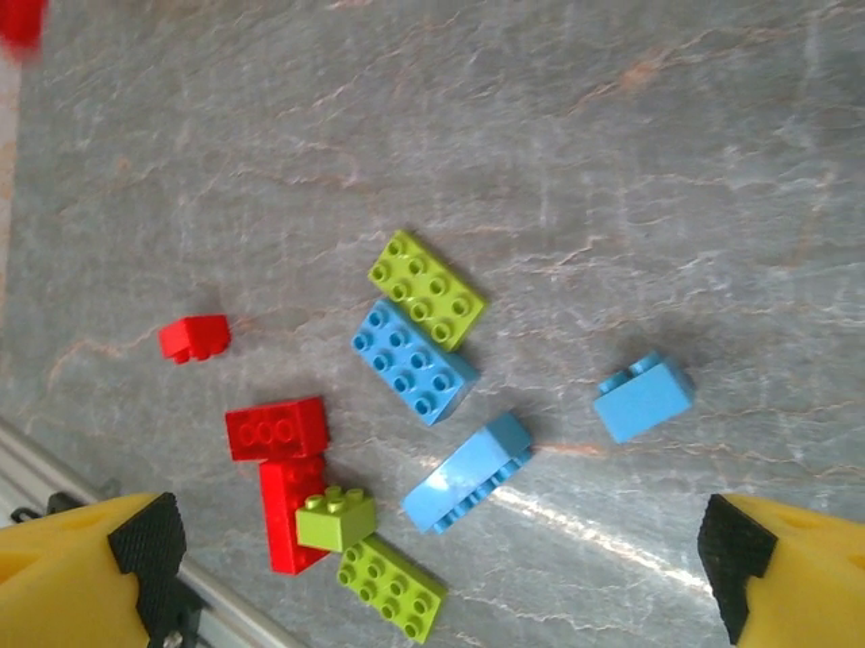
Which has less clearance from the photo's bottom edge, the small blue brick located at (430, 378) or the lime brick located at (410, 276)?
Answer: the small blue brick
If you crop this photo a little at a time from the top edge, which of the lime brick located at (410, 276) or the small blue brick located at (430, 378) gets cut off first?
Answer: the lime brick
